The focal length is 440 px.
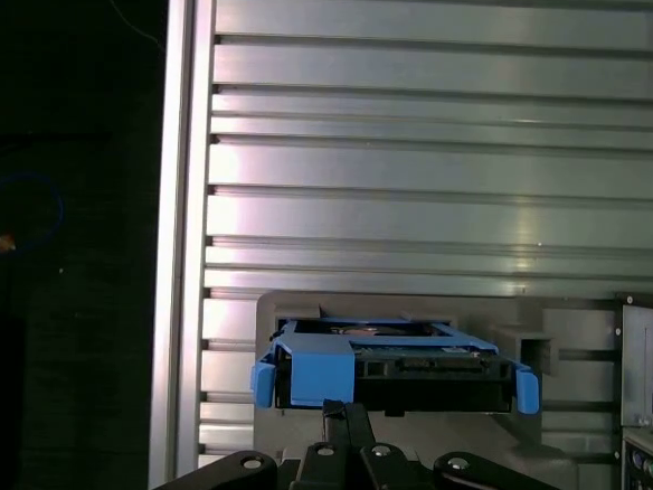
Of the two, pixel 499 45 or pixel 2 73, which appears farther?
pixel 2 73

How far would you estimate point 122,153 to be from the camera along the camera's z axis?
1.151m

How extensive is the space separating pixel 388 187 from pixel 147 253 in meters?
0.949

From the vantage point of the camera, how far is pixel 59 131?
1.153m

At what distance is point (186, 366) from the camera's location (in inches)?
13.20

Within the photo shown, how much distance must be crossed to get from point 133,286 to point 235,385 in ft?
2.973

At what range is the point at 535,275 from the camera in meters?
0.344

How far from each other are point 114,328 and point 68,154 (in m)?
0.474

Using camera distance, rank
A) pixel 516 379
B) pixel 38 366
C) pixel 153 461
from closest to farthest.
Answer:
pixel 516 379, pixel 153 461, pixel 38 366

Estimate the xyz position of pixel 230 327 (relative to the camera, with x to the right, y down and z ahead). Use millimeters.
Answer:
(-73, 63, 338)

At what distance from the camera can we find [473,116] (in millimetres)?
347

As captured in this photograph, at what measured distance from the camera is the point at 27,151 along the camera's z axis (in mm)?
1148

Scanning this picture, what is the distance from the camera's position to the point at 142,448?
1.118 metres

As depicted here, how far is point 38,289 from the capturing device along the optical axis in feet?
3.711

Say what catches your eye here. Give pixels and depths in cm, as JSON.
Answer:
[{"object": "disk", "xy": [408, 366], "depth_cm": 18.6}, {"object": "grey fixture", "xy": [520, 313], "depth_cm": 33.8}]

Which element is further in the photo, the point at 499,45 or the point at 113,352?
the point at 113,352

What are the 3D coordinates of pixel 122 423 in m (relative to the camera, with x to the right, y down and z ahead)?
(-0.525, 0.459, 1.119)

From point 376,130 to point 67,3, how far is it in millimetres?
1245
